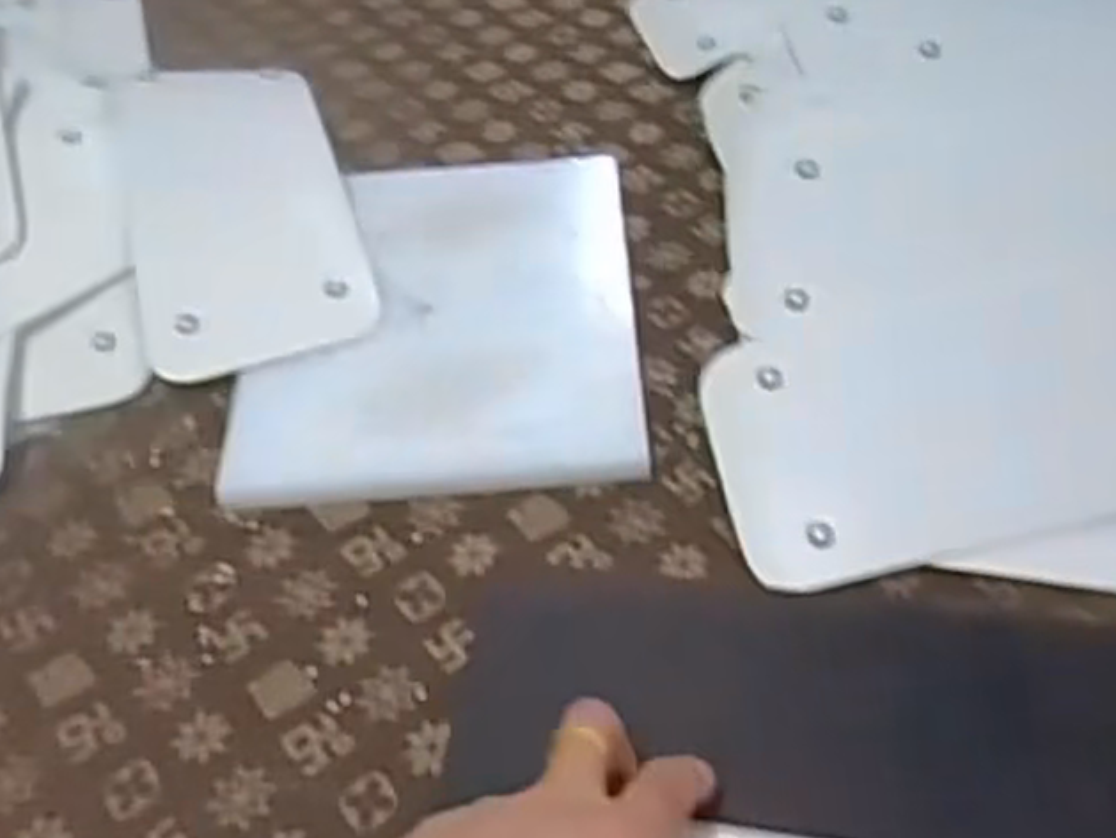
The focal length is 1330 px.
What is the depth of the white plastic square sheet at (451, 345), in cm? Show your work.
Edge pixels: (234, 384), (643, 381)
Real size ~ 21.8 cm
Size in pixels = sqrt((643 - 234)**2 + (384 - 381)**2) = 409 px
Depth = focal length * real size / size in pixels = 1330 * 21.8 / 409 = 70.9 cm
